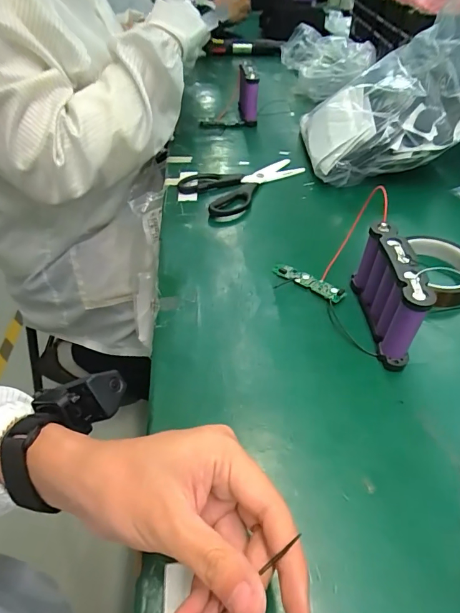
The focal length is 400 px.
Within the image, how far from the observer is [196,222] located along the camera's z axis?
1.718ft

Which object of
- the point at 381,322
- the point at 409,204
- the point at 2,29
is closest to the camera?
the point at 381,322

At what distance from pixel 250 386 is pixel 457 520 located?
0.17 metres

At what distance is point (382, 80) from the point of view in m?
0.56

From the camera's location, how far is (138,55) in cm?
54.0

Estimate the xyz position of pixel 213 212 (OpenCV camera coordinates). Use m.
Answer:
(-0.022, -0.123, 0.523)

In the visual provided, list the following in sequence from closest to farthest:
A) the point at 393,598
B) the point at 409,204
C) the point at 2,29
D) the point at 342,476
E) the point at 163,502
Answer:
the point at 163,502
the point at 393,598
the point at 342,476
the point at 2,29
the point at 409,204

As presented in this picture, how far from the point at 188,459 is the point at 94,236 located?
583 millimetres

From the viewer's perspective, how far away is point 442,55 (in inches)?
21.90

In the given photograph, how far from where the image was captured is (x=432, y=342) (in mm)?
382

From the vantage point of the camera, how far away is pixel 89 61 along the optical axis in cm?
53.2

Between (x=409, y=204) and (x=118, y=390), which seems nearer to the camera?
(x=118, y=390)

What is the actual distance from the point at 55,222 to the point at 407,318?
1.858 ft

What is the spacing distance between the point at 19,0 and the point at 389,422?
0.61 meters

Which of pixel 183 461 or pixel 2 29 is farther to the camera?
pixel 2 29

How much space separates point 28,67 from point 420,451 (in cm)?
57.4

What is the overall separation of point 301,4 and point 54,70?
1.04 metres

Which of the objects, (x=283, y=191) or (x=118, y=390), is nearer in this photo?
(x=118, y=390)

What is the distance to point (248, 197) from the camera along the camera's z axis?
1.784 feet

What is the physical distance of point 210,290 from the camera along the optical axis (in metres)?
0.42

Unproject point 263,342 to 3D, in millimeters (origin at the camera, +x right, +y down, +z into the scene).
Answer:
(31, 34, 375)

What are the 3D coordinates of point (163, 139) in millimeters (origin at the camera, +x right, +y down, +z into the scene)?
(-105, -262, 631)

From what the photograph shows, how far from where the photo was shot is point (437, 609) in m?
0.23
